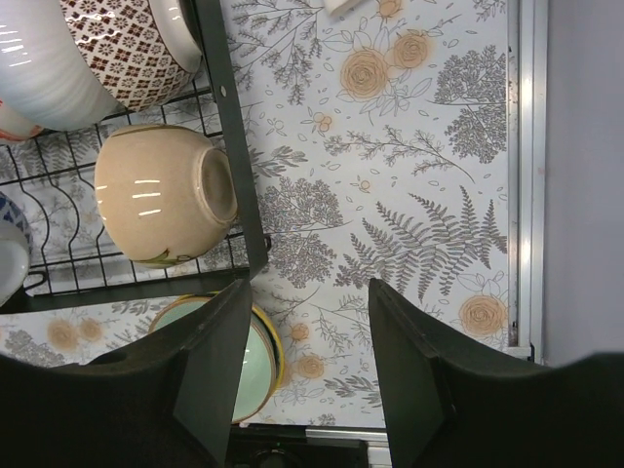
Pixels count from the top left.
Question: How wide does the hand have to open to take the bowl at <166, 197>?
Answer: 9.6 cm.

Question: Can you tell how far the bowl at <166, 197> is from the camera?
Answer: 25.7 cm.

